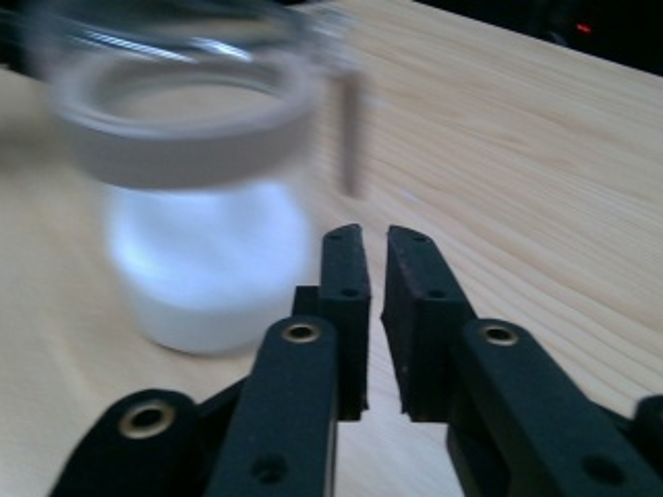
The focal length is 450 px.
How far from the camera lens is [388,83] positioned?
1.220ft

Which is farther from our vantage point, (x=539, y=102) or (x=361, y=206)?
(x=539, y=102)

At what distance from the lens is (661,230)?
0.244 metres

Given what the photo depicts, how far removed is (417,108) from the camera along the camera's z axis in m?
0.340

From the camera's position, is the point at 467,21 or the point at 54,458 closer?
the point at 54,458

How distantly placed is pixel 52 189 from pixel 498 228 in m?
0.238

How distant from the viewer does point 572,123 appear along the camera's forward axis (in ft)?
1.104

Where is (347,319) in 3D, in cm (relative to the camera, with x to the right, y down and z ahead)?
(0.3, 1.2, 7.6)

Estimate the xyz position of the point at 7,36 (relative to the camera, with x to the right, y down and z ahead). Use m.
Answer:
(-0.151, -0.099, 0.210)

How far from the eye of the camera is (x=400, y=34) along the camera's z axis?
472mm

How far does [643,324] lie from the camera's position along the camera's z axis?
0.634 ft

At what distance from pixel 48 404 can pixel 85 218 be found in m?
0.103

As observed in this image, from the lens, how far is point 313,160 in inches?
10.92

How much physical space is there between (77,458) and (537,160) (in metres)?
0.303

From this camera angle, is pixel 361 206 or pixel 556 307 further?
pixel 361 206

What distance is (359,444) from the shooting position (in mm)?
147

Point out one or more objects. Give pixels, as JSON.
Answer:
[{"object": "jar", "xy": [199, 239]}]

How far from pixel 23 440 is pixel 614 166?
0.341 meters
